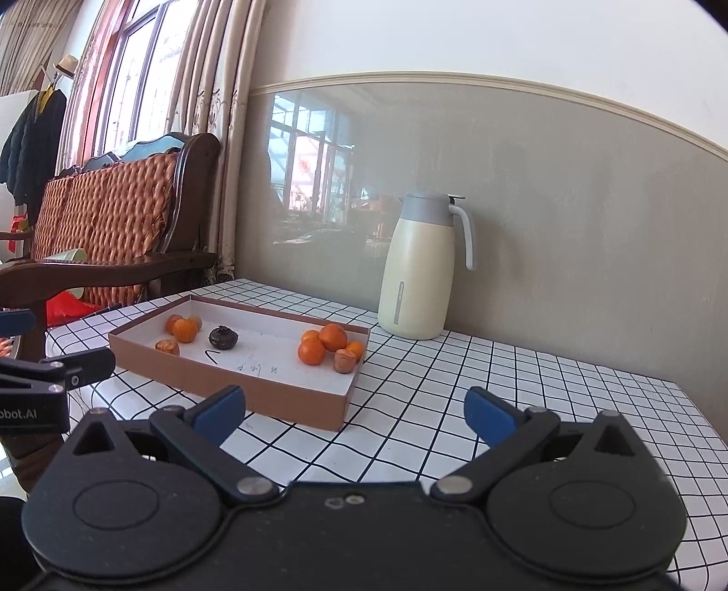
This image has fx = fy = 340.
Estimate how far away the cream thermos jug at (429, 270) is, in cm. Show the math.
Physical size: about 27.4 cm
Edges: (416, 339), (444, 194)
Size in the image = sqrt((444 - 416)^2 + (339 - 194)^2) = 148 px
Depth = focal length * physical size / size in the image = 340 * 27.4 / 148 = 62.9 cm
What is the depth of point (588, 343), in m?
0.614
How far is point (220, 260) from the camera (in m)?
0.924
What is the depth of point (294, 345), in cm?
53.9
